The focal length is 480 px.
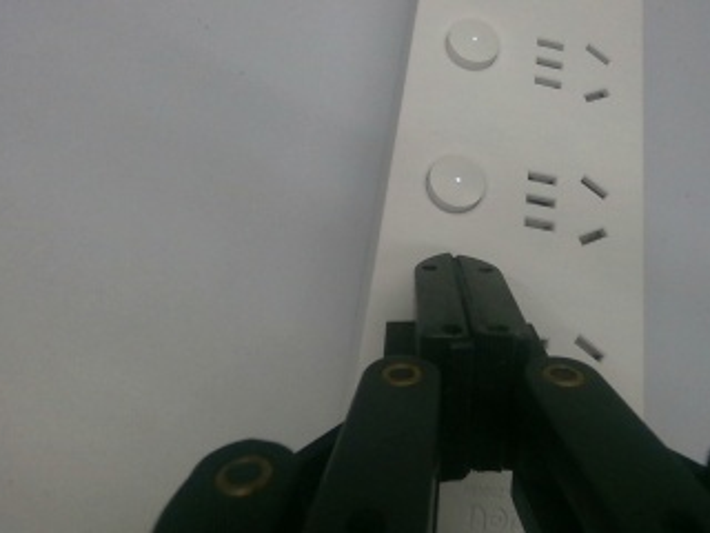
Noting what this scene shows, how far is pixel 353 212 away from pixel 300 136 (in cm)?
3.0

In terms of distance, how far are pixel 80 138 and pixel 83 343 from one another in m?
0.061

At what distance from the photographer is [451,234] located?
11.3cm

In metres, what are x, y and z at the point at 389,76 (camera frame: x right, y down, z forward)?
(0.012, -0.064, 0.163)

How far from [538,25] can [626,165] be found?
51 mm

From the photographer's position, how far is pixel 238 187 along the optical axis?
0.148 meters

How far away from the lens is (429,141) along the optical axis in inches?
5.07

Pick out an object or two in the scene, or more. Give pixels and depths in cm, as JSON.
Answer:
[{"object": "switch button", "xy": [455, 183], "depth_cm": 12.3}]

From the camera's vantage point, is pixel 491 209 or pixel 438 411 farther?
pixel 491 209

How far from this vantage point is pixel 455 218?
0.396ft

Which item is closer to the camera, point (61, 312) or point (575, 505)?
point (575, 505)

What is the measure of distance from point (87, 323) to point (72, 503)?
4.4 centimetres

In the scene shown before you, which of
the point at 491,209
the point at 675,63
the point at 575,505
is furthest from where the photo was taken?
the point at 675,63

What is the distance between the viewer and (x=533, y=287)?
4.61 inches

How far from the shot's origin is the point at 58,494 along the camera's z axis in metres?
0.122

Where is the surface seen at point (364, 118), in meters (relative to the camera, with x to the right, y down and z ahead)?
(0.004, -0.048, 0.158)

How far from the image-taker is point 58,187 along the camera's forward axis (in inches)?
5.67

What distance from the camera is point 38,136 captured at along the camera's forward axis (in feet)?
0.486
